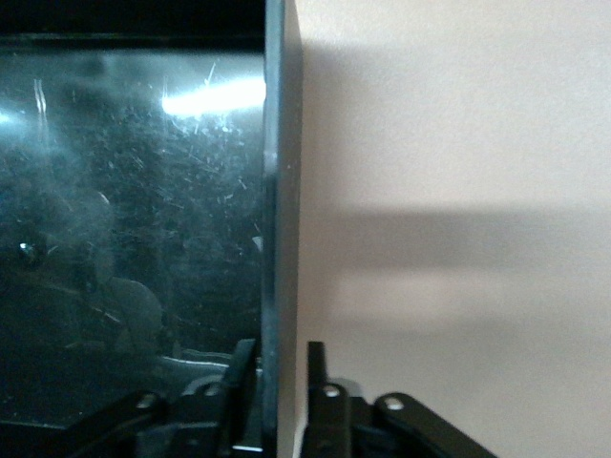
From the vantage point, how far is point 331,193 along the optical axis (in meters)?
0.185

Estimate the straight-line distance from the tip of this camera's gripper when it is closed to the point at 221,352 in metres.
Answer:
0.053

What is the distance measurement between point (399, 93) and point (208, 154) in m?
0.097

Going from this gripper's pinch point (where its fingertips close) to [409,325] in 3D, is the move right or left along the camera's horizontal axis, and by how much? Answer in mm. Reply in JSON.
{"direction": "right", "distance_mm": 63}

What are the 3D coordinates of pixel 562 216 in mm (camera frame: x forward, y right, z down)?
(174, 121, -7)

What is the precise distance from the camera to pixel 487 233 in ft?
0.589

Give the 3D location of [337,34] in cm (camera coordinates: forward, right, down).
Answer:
(17.2, 1.4, -9.2)

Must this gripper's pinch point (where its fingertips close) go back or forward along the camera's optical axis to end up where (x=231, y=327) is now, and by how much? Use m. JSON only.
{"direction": "forward", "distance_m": 0.036}

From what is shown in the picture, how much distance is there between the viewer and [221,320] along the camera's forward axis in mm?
199

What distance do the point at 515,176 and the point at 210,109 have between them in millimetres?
150

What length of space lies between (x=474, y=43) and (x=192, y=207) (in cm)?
15.6

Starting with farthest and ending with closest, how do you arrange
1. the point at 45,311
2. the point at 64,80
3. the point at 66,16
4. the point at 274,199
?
the point at 45,311
the point at 64,80
the point at 66,16
the point at 274,199

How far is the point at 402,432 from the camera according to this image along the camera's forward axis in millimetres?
99

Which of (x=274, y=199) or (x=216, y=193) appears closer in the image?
(x=274, y=199)

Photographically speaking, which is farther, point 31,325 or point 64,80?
point 31,325

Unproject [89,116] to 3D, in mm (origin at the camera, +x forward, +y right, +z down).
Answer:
(189, -113, -59)

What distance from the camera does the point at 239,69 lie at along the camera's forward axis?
17.7cm

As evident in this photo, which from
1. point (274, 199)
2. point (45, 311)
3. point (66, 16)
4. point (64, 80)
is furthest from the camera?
point (45, 311)

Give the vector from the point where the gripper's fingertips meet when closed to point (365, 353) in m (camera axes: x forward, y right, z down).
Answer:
(0.034, 0.041, 0.006)

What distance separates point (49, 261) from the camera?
0.205 m

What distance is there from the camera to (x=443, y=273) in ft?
0.608

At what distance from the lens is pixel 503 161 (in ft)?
0.568

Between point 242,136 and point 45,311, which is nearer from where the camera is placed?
point 242,136

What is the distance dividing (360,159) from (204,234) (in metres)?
0.088

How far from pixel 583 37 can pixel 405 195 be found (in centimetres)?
10.1

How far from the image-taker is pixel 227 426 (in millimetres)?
112

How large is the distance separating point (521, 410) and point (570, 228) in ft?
0.324
